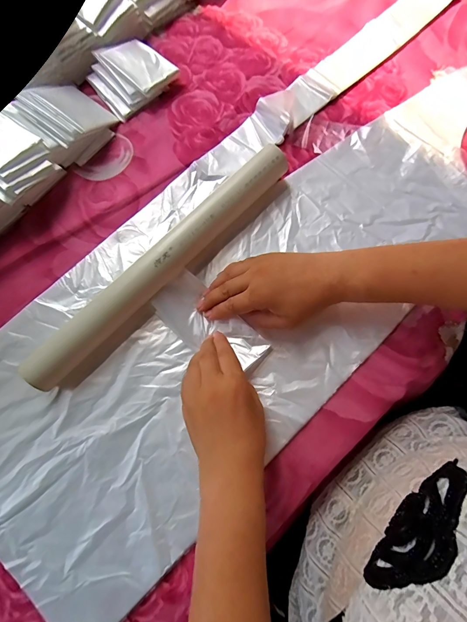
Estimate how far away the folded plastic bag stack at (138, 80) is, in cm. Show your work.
Endpoints: (102, 101), (161, 54)
Real span ≈ 9.8 cm
Span in the image = √((161 - 102)² + (101 - 54)²) = 75 px
Focal length ≈ 320 px
Depth = focal length × real span / span in the image = 320 × 9.8 / 75 = 41.8 cm
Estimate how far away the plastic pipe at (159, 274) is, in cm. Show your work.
Endpoints: (28, 384), (282, 153)
Real span ≈ 37.0 cm
Span in the image = √((282 - 28)² + (384 - 153)²) = 343 px
Depth = focal length × real span / span in the image = 320 × 37.0 / 343 = 34.5 cm
